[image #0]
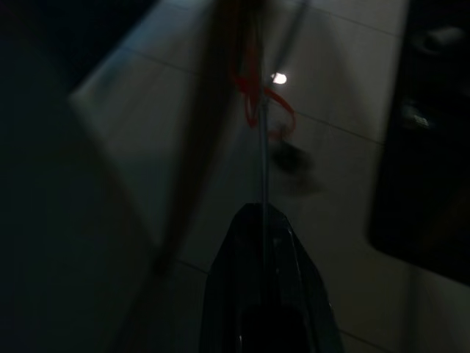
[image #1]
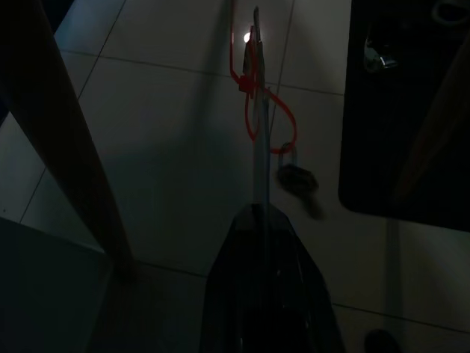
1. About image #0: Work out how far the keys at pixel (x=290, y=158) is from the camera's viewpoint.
Approx. 34.2in
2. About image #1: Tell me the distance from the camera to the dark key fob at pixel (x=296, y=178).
Approx. 30.9in
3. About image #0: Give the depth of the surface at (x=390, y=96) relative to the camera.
Approx. 39.2in
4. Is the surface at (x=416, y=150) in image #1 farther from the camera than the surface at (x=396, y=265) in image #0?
No
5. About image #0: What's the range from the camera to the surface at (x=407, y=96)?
Approx. 39.3in
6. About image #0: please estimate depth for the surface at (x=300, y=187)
Approx. 33.0in
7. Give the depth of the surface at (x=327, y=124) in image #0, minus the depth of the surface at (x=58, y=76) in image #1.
26.9in
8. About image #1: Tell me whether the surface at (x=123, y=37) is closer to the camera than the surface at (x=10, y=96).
No
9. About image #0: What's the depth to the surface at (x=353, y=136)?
Approx. 36.3in
